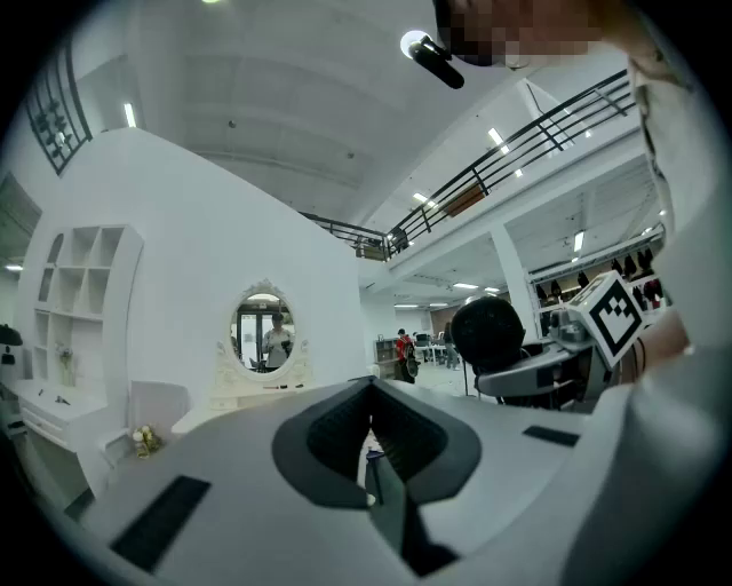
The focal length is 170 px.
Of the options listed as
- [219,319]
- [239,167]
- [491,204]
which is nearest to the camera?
[219,319]

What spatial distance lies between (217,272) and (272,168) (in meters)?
3.68

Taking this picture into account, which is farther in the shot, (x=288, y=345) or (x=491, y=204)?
(x=491, y=204)

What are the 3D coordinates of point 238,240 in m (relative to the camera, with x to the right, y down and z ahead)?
(-0.958, -0.385, 1.093)

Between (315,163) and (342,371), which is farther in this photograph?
(315,163)

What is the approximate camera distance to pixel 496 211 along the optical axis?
6.153 ft

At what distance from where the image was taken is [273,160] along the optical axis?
3035mm

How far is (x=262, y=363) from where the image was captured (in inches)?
40.11

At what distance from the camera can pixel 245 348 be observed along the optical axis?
0.99 meters

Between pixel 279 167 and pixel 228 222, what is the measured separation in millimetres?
3261

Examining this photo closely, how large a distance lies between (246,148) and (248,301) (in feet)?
13.35

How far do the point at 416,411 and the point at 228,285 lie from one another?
134.6 cm

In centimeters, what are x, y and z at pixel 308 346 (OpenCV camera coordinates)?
(-42.3, 39.2, 118.6)

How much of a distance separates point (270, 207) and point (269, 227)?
0.21 metres

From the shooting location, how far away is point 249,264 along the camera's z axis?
3.617 ft

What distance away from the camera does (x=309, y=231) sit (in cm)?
142.8

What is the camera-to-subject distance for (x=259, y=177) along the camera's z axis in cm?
329.9

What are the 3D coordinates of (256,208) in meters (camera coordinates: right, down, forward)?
(-0.919, -0.699, 1.223)

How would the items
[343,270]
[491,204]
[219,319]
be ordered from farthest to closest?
1. [491,204]
2. [343,270]
3. [219,319]

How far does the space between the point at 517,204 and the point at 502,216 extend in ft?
0.83

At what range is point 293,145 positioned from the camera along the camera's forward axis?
2799mm

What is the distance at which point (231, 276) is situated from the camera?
1.02 meters

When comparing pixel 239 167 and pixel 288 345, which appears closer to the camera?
pixel 288 345
